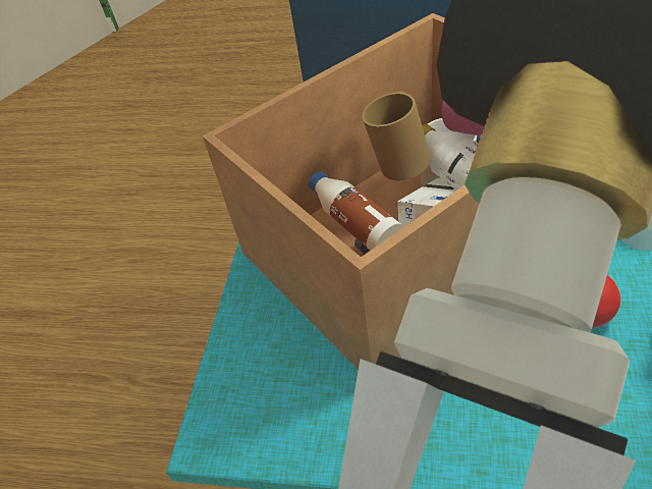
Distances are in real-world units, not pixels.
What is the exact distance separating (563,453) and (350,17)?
3.877 feet

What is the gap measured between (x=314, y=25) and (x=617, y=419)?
0.98 m

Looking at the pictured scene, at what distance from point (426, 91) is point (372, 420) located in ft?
2.57

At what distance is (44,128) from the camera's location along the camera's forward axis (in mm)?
2482

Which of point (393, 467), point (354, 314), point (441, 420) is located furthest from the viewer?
point (441, 420)

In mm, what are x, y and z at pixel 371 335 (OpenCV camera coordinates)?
(49, 98, 616)

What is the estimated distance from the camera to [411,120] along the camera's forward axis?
70.2cm

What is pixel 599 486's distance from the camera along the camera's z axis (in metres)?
0.17

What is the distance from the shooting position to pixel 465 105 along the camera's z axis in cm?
25.3

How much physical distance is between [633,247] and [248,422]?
56.4cm

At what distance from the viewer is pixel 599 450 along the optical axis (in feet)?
0.58

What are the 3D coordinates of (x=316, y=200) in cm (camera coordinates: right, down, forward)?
(-1.5, -6.9, 89.1)

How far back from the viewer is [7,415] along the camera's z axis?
1536 millimetres

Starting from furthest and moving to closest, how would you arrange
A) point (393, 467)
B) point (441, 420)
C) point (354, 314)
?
point (441, 420) > point (354, 314) > point (393, 467)

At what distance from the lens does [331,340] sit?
0.73m

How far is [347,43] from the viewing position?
1.27 meters

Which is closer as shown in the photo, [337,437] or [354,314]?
[354,314]

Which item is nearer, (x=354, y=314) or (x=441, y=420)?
(x=354, y=314)

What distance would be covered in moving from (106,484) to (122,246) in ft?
2.66

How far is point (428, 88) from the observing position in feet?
3.01

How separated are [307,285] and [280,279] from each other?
0.09m

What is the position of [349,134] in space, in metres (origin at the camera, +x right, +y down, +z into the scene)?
(0.036, -0.165, 0.859)
